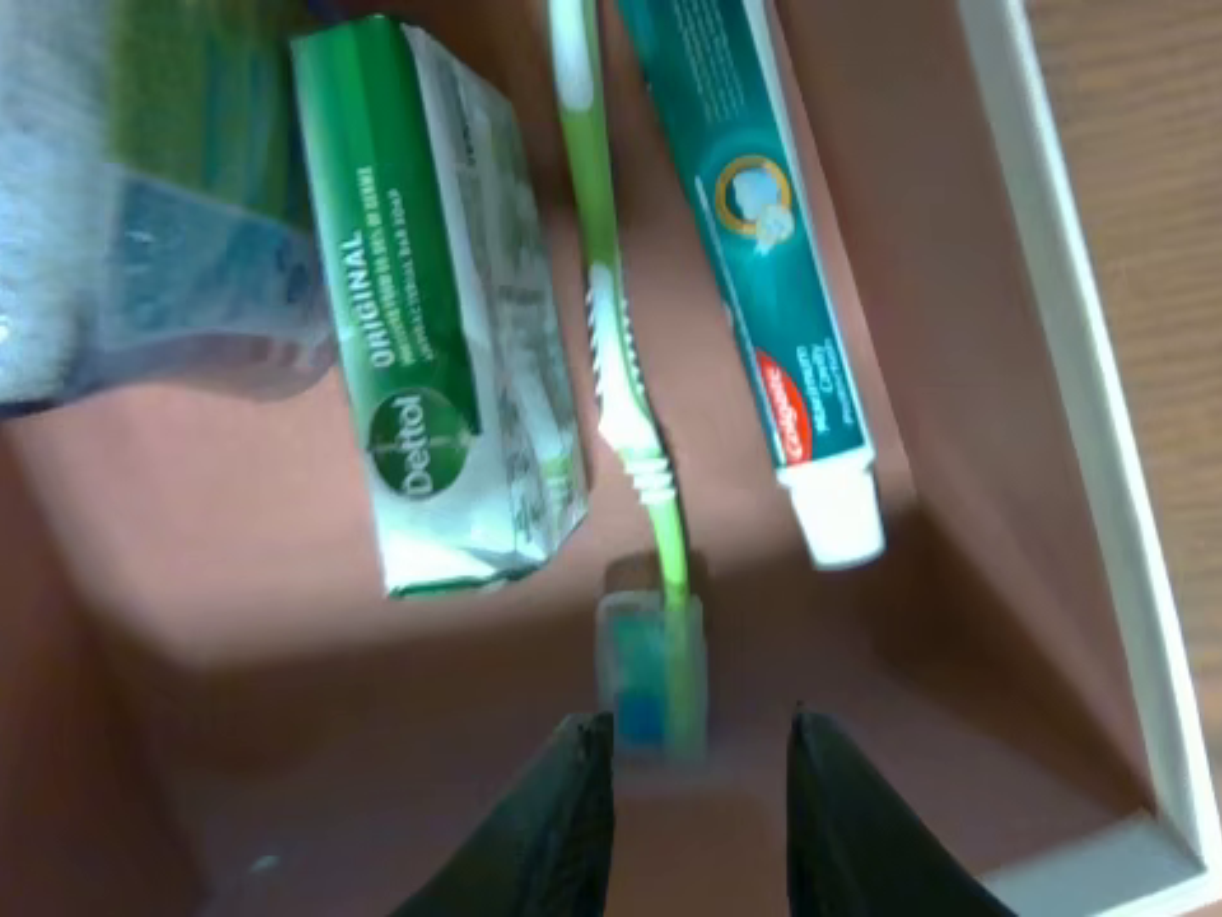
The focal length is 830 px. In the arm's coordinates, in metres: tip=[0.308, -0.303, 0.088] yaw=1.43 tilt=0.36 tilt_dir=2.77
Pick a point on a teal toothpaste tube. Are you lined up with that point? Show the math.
Teal toothpaste tube: pixel (711, 143)
Where the gripper would land: (639, 561)
Offset right in the picture ≈ 0.013 m
Offset up in the picture ≈ 0.089 m
Picture right, in the arm's axes = (cos(yaw), sin(yaw)) = (cos(1.43), sin(1.43)) = (0.140, 0.990)
Picture up, in the arm's axes = (-sin(yaw), cos(yaw)) = (-0.990, 0.140)
Move = offset right × picture right + offset up × picture up = 0.013 × (0.140, 0.990) + 0.089 × (-0.990, 0.140) = (-0.086, 0.025) m
New position = tip + move = (0.308, -0.303) + (-0.086, 0.025) = (0.222, -0.278) m
Length of the move = √((-0.086)² + 0.025²) = 0.090 m
Lined up (within 0.02 m)? 0.090 ≥ 0.02, so no
